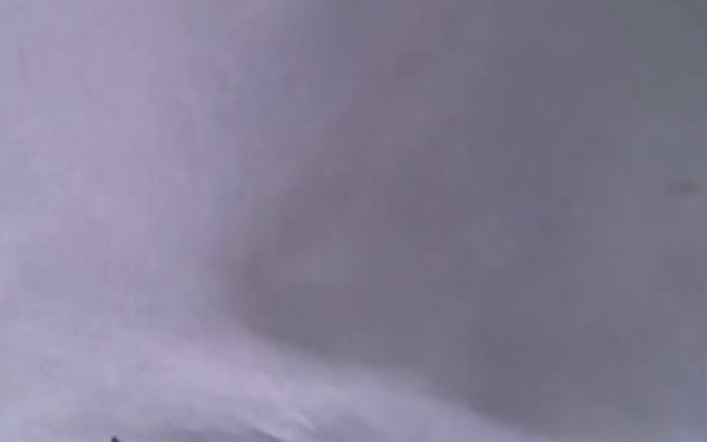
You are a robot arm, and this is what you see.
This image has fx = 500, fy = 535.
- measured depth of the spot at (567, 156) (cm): 12.1
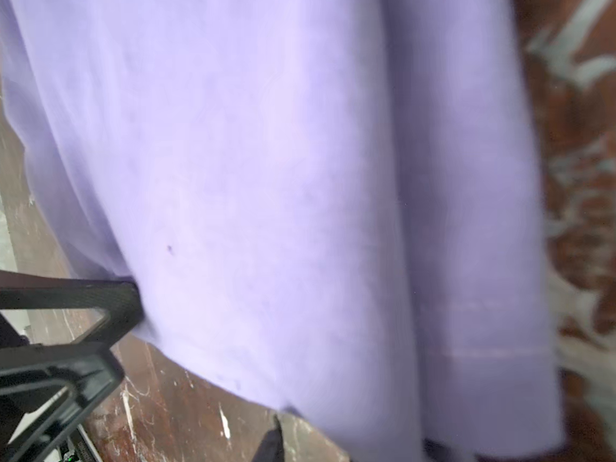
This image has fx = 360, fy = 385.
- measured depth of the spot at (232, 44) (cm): 6.2
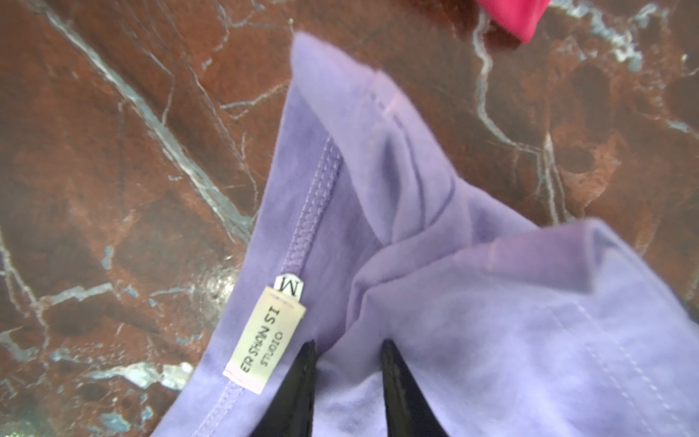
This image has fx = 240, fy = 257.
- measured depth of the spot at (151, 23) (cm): 7.6
